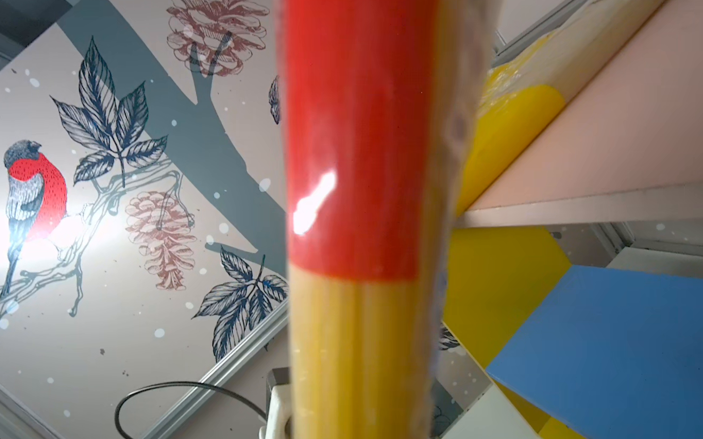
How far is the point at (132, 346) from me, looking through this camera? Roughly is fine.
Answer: 629mm
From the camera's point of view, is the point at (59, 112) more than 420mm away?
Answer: yes
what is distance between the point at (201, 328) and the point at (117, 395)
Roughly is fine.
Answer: 185mm
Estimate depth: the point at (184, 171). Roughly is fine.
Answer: 636mm
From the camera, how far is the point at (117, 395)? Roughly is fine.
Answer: 626mm
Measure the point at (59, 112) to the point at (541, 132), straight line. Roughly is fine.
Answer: 717mm
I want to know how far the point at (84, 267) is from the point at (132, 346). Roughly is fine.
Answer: 152mm
